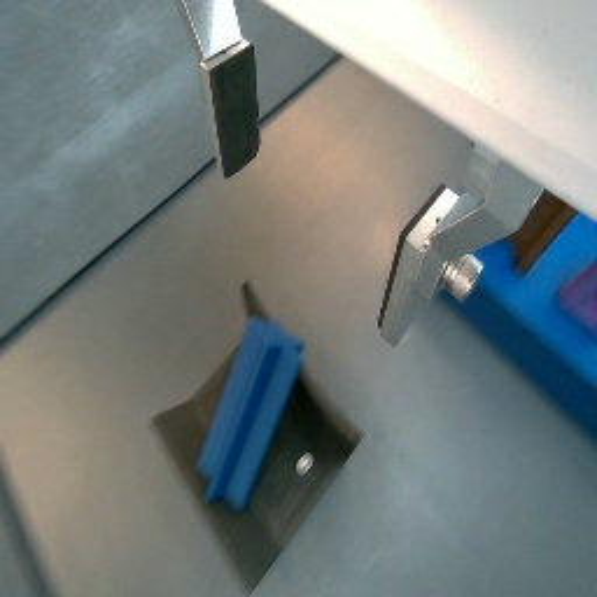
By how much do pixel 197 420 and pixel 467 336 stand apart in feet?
0.826

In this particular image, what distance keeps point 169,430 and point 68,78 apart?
261 millimetres

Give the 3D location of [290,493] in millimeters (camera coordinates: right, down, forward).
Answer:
(-1, 117, 291)

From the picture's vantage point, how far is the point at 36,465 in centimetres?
30.6

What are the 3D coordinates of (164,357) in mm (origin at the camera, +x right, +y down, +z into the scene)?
(-118, 41, 336)

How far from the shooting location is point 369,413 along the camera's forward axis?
0.317m

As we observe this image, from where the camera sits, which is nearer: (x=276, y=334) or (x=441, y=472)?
(x=276, y=334)

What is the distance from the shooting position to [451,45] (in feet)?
0.226

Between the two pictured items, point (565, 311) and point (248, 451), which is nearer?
point (248, 451)

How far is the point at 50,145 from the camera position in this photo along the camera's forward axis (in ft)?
1.097

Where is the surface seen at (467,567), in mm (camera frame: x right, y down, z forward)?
(136, 156, 278)

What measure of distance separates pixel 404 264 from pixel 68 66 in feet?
1.182

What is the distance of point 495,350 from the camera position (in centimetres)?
33.4

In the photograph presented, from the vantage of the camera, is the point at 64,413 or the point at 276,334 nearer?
the point at 276,334

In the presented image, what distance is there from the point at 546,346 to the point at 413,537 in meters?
0.156

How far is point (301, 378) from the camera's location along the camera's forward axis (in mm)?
273

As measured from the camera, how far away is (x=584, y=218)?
32.2 centimetres

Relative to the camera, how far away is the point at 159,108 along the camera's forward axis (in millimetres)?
372

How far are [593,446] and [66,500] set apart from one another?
1.453 feet

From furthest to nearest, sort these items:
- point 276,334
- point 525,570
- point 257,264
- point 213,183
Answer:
point 213,183 → point 257,264 → point 525,570 → point 276,334

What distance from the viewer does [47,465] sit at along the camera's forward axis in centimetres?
30.6

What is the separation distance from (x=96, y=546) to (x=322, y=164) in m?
0.345

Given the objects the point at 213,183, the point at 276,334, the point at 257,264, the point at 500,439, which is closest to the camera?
the point at 276,334
